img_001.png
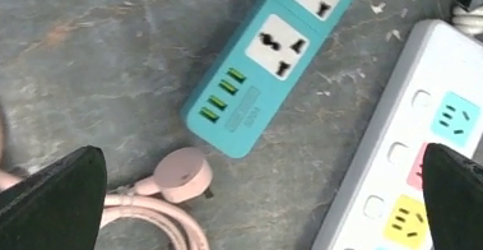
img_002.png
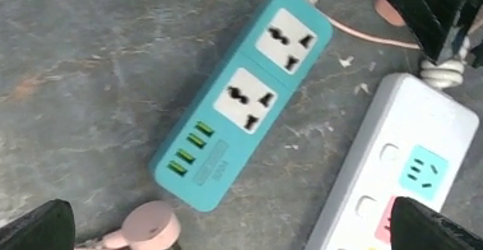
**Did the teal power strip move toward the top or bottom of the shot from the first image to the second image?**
Bottom

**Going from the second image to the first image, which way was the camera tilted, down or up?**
Down

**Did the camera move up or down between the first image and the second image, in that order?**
Up

